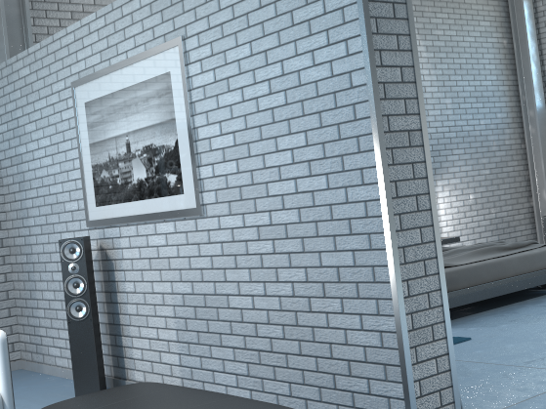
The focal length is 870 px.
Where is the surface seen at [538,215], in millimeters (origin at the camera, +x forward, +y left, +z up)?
(11423, -3542, -144)

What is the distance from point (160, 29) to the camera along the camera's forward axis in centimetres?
505

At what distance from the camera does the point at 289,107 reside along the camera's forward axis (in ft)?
13.7

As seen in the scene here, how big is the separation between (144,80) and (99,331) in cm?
173

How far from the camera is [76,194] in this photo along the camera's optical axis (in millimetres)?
6163

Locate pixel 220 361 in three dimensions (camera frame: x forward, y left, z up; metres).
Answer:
(4.86, 0.29, -0.87)

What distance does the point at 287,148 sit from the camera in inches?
165

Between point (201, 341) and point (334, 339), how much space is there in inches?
46.6

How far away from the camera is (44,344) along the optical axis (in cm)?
688

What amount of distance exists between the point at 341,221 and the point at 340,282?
11.3 inches

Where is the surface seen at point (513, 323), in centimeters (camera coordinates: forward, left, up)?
(653, -182, -90)

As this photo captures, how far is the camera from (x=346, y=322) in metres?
3.98

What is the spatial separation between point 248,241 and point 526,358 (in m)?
1.97

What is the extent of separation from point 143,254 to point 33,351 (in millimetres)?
2130

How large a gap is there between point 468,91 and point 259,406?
823 centimetres

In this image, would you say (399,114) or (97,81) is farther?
(97,81)

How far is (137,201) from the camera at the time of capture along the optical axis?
17.8 feet

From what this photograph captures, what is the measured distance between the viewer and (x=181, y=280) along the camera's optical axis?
5.12 meters

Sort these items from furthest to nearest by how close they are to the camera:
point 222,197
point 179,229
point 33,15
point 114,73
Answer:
point 33,15 → point 114,73 → point 179,229 → point 222,197

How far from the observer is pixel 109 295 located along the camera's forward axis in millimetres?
5889

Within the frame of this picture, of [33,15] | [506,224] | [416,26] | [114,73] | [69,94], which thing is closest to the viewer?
[114,73]

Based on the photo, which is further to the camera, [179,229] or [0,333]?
[179,229]
